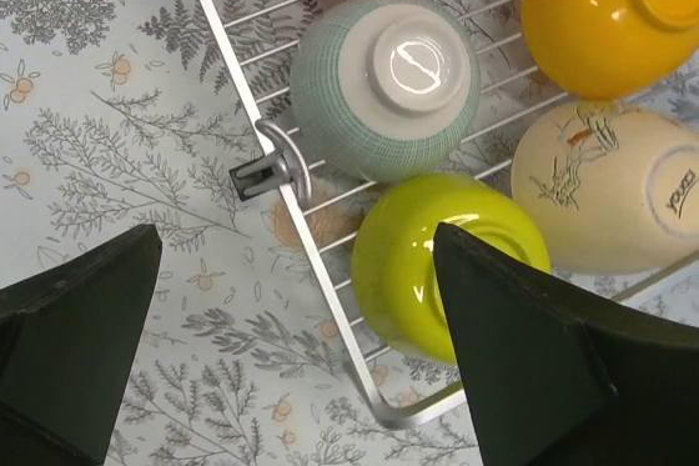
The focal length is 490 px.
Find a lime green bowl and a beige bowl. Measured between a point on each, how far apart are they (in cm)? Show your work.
Lime green bowl: at (401, 260), depth: about 24.6 cm
Beige bowl: at (606, 185), depth: about 25.4 cm
Difference across the image: about 11.5 cm
Depth difference = 25.4 - 24.6 = 0.8 cm
Straight-line distance = sqrt(difference across the image^2 + depth difference^2) = sqrt(11.5^2 + 0.8^2) = 11.5 cm
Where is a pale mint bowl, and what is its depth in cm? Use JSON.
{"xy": [387, 85], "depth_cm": 23.3}
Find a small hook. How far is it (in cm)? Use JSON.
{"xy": [275, 160], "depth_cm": 25.6}
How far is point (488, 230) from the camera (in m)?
0.245
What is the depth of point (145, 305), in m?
0.137
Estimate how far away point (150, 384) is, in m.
0.312
